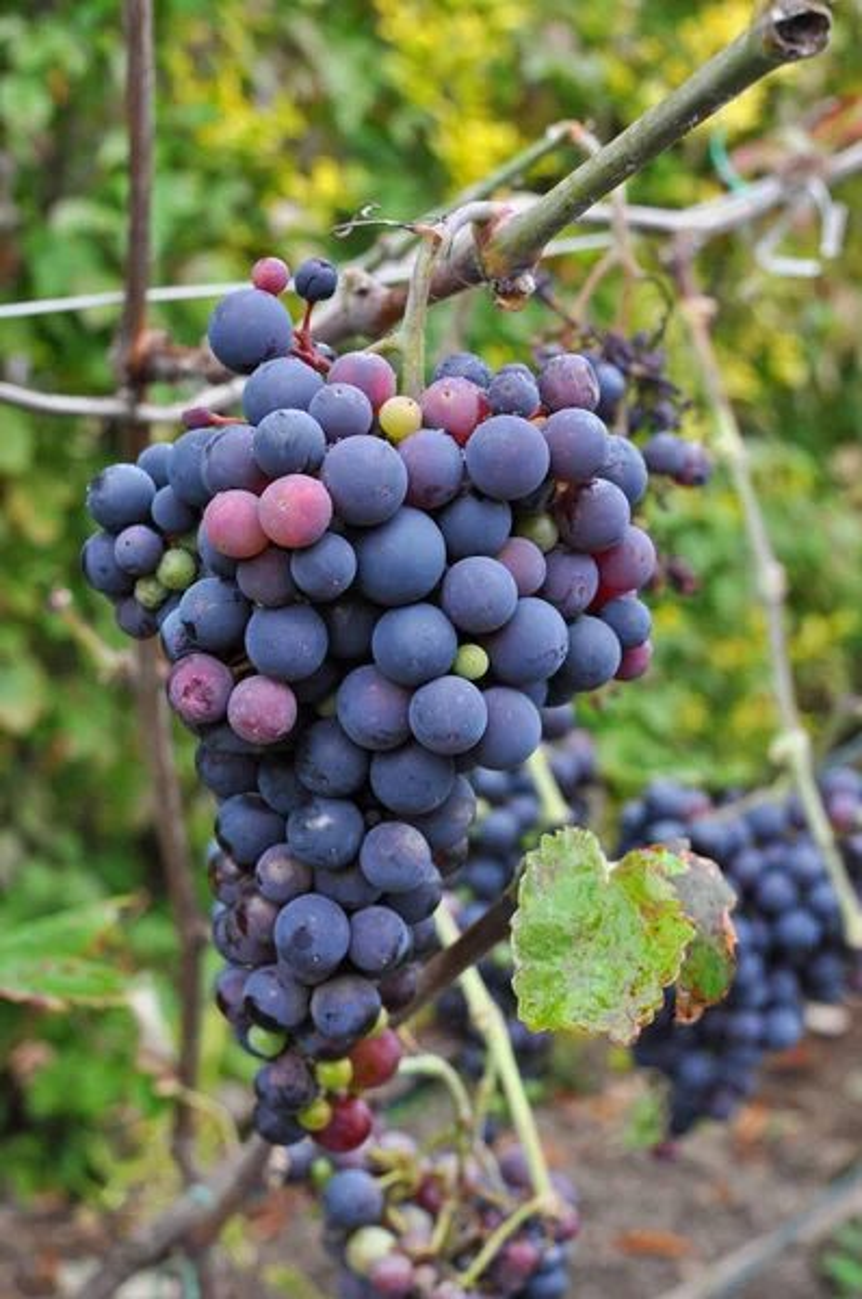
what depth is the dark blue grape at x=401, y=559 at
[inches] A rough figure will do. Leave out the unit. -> 11
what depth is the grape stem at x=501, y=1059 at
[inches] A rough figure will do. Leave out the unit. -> 16
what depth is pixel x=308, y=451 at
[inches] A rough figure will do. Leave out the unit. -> 11
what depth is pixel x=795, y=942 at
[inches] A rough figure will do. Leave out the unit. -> 19
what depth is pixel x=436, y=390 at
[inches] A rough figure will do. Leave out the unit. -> 11
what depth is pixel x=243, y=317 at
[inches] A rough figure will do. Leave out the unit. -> 11
